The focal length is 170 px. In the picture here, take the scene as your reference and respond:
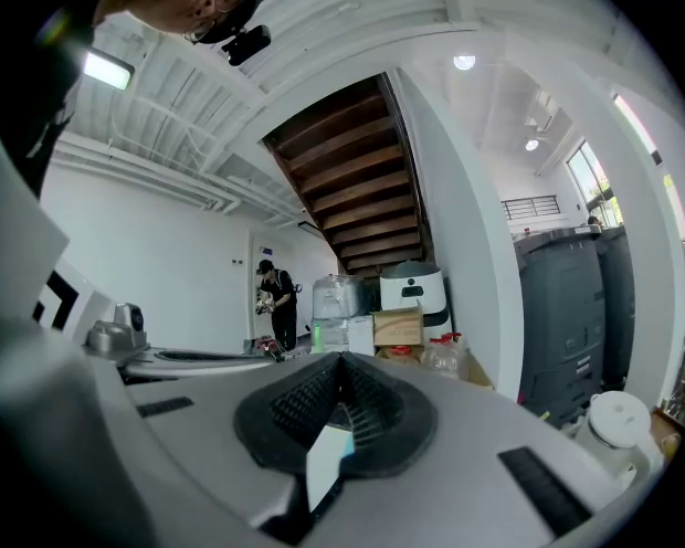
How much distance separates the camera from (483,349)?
1.872ft

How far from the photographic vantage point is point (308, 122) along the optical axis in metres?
1.233

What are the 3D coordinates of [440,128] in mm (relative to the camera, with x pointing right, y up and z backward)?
(471, 707, -581)

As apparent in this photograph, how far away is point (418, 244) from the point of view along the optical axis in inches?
83.40

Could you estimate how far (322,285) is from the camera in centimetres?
167.1

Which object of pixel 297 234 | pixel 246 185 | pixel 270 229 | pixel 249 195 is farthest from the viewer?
pixel 297 234

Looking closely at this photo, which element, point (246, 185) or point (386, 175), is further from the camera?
point (246, 185)

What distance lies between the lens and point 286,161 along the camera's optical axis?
1568mm

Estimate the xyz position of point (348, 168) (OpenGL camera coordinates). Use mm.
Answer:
(58, 1071, -1525)

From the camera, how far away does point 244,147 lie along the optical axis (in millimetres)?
1267

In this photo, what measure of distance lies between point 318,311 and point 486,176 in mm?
1598

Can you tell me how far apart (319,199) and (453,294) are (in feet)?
5.763

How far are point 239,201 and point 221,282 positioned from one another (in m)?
1.153

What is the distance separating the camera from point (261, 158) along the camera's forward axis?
1.469m

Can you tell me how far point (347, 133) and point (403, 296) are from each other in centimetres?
155.4

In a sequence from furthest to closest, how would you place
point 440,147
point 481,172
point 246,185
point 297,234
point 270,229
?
1. point 297,234
2. point 270,229
3. point 246,185
4. point 440,147
5. point 481,172

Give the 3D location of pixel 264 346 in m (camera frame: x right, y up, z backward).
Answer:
(-0.829, -0.769, -1.608)

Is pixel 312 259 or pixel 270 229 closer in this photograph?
pixel 270 229

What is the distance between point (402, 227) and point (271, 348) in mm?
2046

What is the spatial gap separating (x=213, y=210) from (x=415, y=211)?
9.044 feet

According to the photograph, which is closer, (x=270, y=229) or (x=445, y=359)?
(x=445, y=359)

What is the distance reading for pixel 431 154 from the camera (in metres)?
0.952

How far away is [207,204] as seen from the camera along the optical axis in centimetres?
186.5
